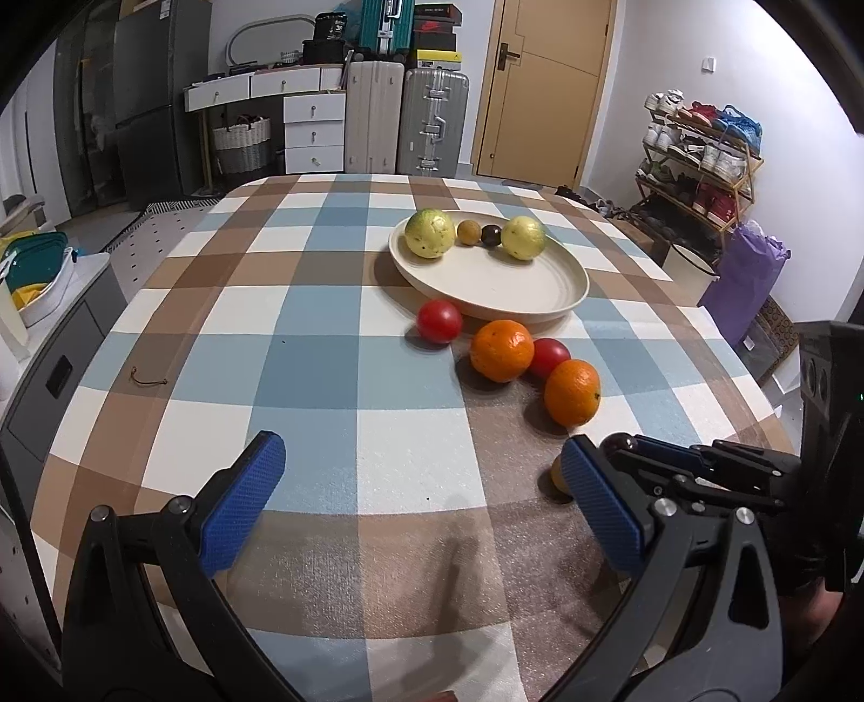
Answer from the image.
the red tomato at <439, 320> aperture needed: 0.031 m
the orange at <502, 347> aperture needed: 0.040 m
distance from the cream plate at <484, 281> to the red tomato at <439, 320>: 0.103 m
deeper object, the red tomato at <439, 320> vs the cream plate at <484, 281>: the cream plate
